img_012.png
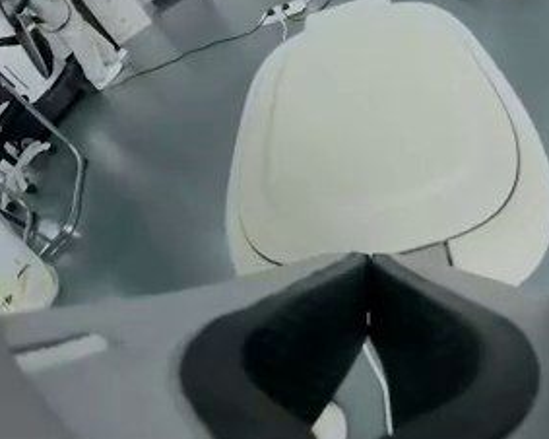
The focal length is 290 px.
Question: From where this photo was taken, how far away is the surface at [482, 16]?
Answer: 0.6 m, roughly.

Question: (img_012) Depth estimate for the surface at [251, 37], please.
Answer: Its depth is about 1.2 m.

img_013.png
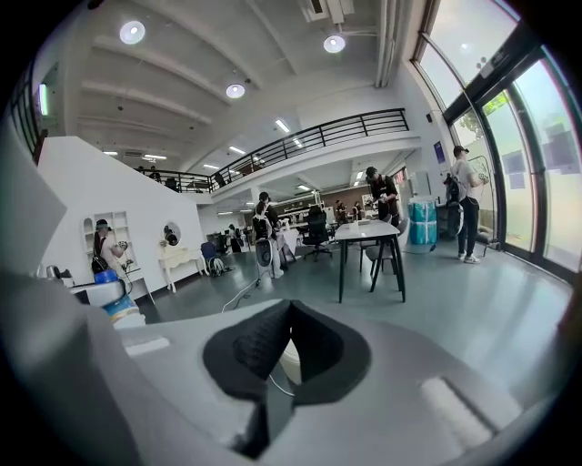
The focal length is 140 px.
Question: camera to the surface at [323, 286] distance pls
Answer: Estimated at 1.8 m.

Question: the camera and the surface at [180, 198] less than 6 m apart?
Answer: yep

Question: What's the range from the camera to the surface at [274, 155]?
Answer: The depth is 4.6 m.

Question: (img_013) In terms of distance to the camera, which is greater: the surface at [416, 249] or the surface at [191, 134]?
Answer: The surface at [191, 134] is further.

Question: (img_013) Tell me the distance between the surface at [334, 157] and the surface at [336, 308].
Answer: Around 3.7 m, point to point.

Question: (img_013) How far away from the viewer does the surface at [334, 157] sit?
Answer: Looks like 3.5 m.

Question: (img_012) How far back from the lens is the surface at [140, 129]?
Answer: Roughly 1.3 m.

